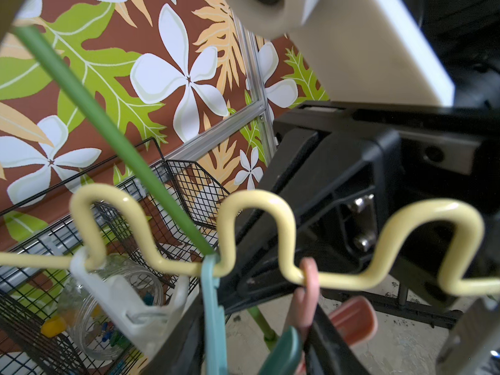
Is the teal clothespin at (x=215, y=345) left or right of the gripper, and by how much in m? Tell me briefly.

Best guess: 0.014 metres to the left.

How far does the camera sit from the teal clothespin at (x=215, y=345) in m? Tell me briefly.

Somewhere near 0.072 metres.

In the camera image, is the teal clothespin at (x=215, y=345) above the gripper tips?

No.

